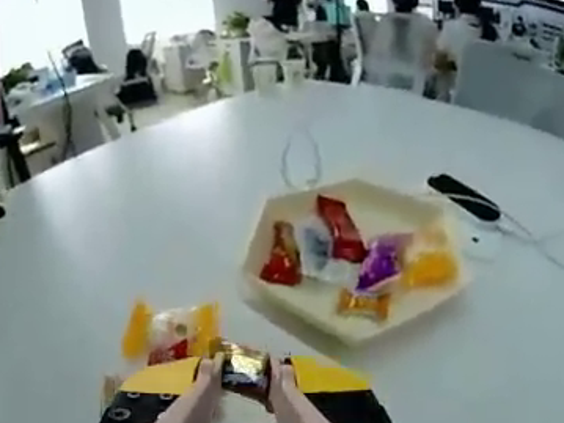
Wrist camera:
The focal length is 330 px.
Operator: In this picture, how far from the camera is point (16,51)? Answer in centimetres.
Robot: 283.6
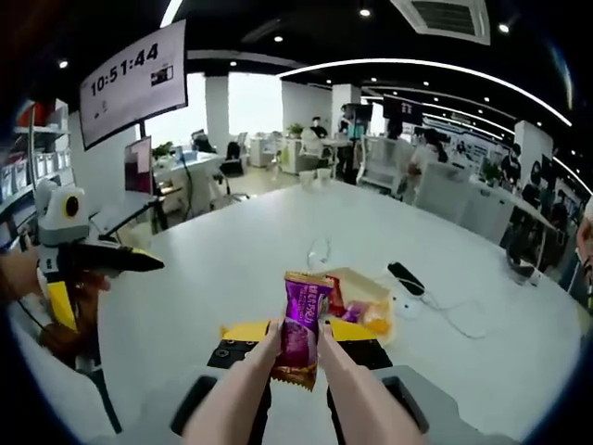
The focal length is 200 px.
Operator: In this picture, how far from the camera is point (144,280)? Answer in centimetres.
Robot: 38.2
